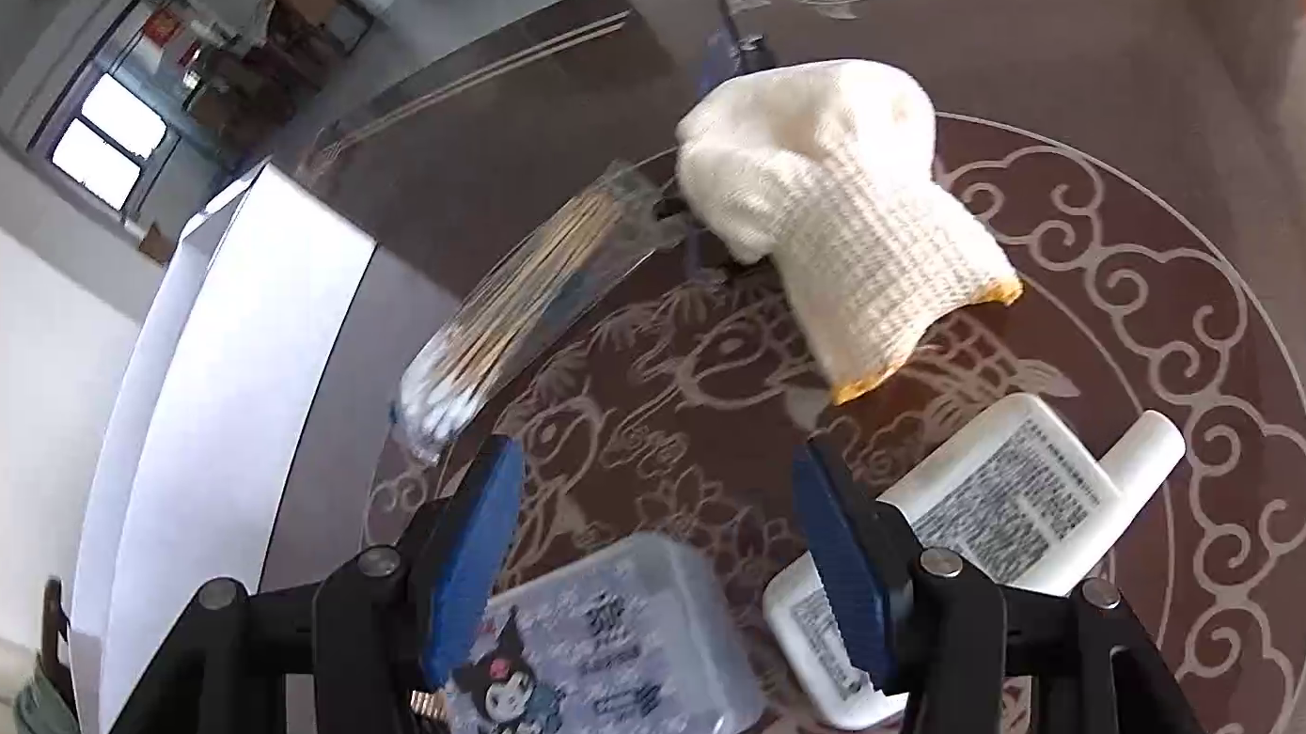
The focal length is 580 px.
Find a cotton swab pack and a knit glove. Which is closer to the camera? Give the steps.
Cotton swab pack: pixel (521, 304), depth: about 22.9 cm
Knit glove: pixel (841, 220), depth: about 14.4 cm
Comparison: 14.4 < 22.9
Closer: knit glove
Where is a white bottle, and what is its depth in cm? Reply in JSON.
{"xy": [991, 530], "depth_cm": 10.7}
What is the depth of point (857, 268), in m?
0.141
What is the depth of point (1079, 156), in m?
0.148
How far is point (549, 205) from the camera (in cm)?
28.1
